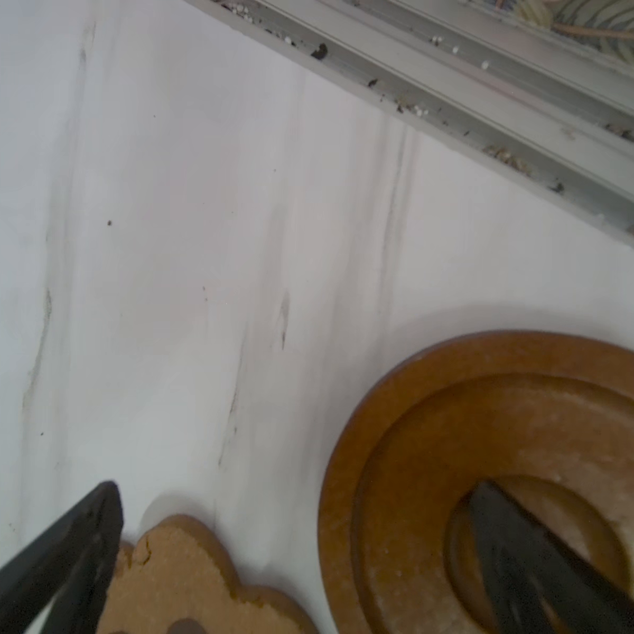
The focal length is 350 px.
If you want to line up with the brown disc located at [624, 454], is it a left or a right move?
right
